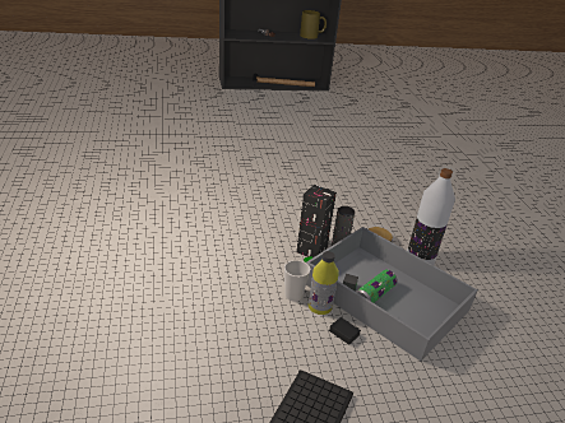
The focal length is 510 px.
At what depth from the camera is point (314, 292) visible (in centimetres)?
129.1

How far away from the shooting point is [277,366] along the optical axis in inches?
45.99

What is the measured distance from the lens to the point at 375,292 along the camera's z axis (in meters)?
1.336

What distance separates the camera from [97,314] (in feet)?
4.145

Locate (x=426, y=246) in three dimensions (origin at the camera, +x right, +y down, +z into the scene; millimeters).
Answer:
(414, 101, 1461)

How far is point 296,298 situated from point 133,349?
0.426 meters

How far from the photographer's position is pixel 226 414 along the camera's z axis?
1.052 metres

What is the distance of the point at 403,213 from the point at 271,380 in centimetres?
85.6

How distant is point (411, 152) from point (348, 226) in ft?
2.653

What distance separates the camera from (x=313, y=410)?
1.055 m

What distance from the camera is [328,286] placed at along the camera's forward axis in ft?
4.151

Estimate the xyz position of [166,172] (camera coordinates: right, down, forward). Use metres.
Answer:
(-0.415, -0.138, 1.864)

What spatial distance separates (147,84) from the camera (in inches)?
100.59

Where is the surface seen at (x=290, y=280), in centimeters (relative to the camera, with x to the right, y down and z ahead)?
(2.0, 17.9, 131.1)

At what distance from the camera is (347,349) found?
1.226 m
